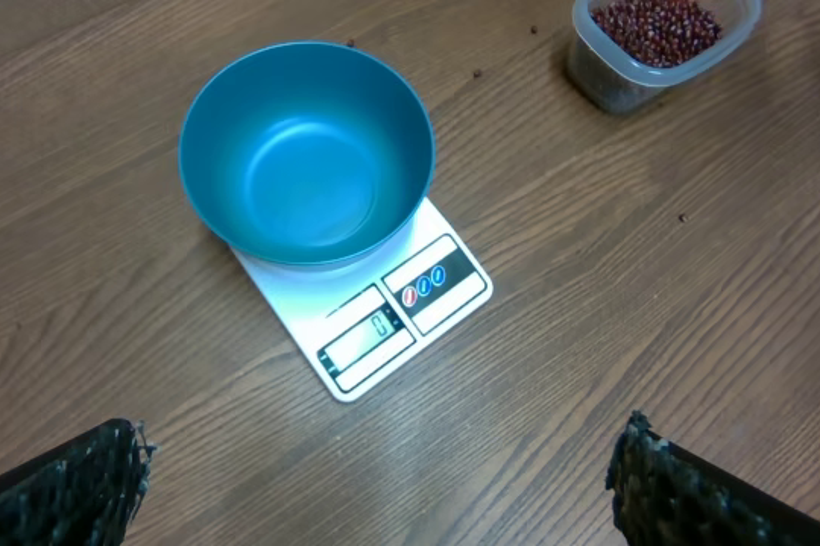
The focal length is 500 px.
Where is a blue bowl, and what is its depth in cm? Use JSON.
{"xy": [309, 138], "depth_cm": 39.4}
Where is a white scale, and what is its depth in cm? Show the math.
Location: (366, 310)
Edges: (288, 330), (445, 220)
Apparent span = √((445 − 288)² + (330 − 220)²) = 192 px
Physical span ≈ 15.1 cm
Distance = focal length × physical span / apparent span = 500 × 15.1 / 192 = 39.3 cm
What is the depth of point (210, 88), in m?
0.332
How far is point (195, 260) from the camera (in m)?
0.400
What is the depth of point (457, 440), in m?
0.369
